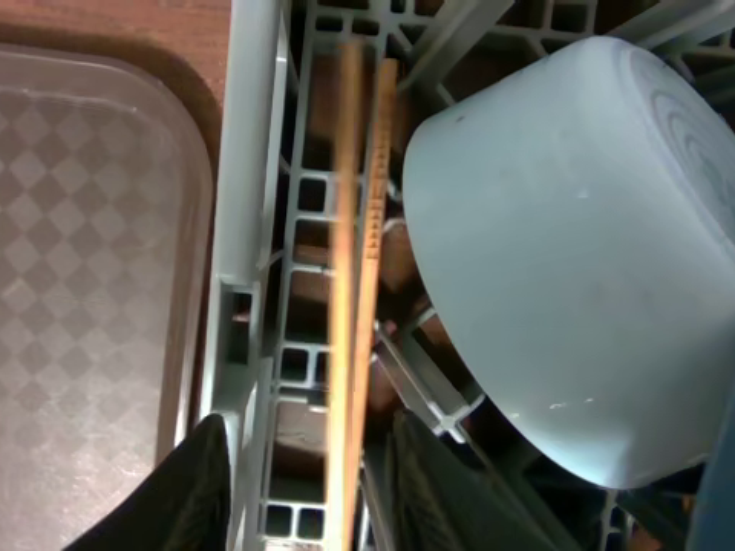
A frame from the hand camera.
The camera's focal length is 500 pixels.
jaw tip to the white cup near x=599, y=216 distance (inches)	2.9
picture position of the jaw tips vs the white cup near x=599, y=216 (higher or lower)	lower
